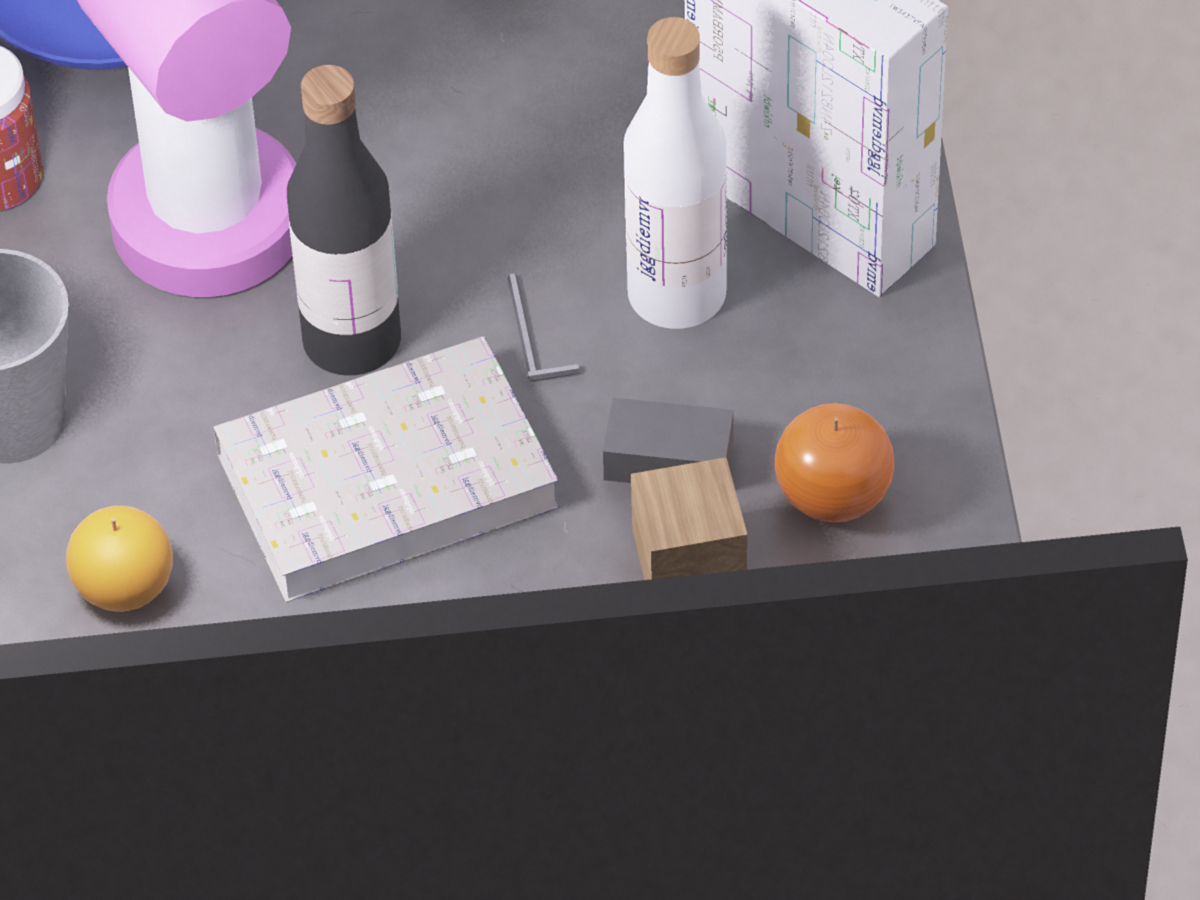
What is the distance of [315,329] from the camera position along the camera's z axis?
117.31 inches

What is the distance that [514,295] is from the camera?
303.2 centimetres

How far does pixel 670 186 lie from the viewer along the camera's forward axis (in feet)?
9.563

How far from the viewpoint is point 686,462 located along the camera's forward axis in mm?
2928

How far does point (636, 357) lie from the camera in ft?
9.871

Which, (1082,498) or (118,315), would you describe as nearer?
(118,315)

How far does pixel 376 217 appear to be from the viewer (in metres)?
2.903

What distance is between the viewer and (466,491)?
9.568ft

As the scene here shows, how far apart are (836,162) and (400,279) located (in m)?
0.283

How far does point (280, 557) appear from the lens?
289.1cm

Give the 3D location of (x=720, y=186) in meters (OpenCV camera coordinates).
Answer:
(0.071, -0.155, 2.939)

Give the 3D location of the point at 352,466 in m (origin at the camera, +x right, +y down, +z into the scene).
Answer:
(-0.145, 0.010, 2.929)

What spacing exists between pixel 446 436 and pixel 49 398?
0.234 meters

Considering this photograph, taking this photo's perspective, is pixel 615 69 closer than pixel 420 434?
No

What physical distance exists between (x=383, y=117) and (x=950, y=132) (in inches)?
43.96

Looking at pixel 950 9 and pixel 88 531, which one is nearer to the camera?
pixel 88 531

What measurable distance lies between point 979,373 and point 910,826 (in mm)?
498
